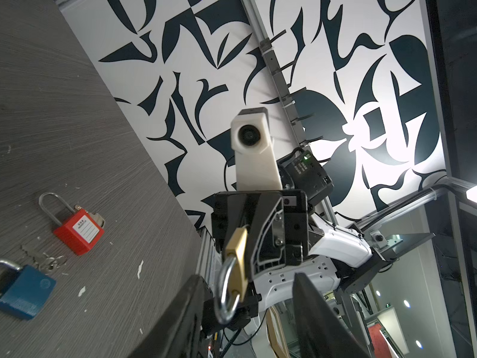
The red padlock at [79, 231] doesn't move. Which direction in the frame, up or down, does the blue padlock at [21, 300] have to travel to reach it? up
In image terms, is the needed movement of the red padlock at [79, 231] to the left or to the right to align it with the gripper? right
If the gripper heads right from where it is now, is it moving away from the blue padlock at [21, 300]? yes
